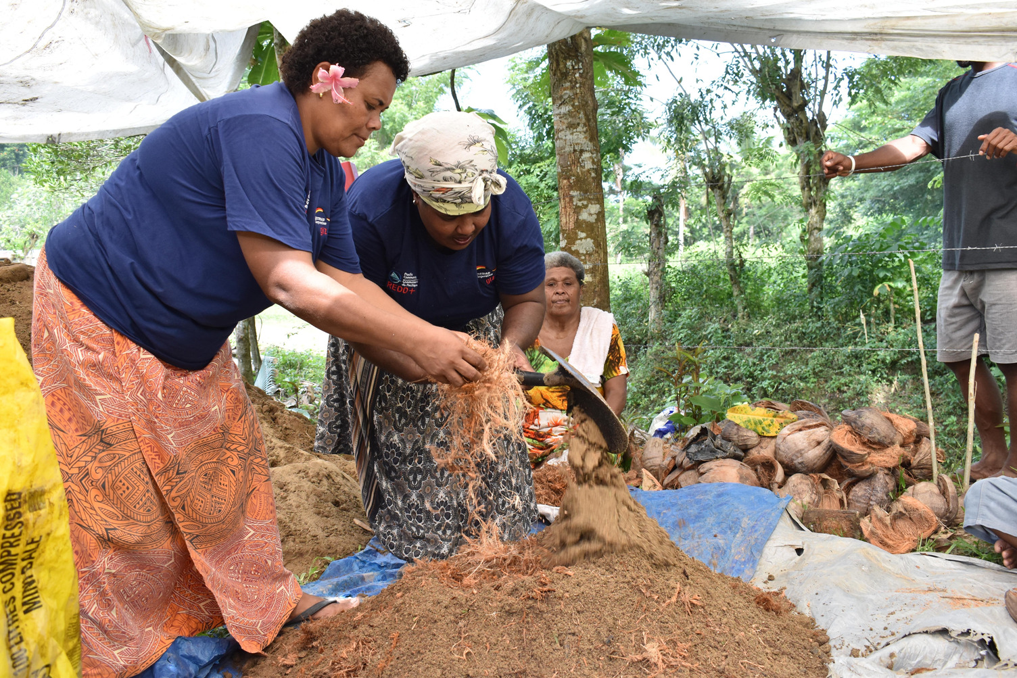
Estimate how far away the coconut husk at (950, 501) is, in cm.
285.2
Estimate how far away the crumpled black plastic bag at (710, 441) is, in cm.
342.0
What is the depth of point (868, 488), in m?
3.025
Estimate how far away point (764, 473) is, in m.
3.297
